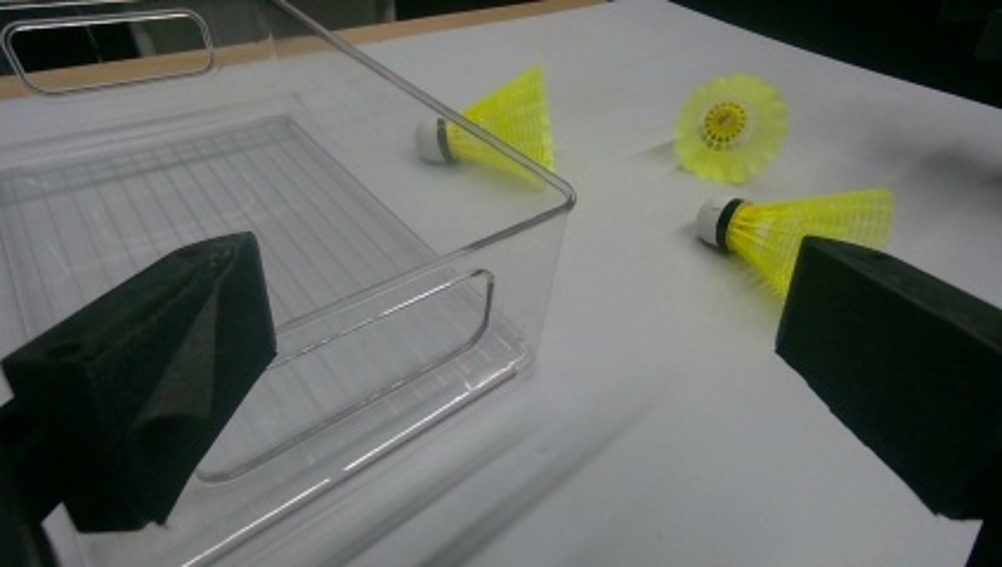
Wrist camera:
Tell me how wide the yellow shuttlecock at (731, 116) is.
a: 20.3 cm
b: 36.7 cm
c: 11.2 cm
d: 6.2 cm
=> d
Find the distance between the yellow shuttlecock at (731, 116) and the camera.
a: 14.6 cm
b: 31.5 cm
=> b
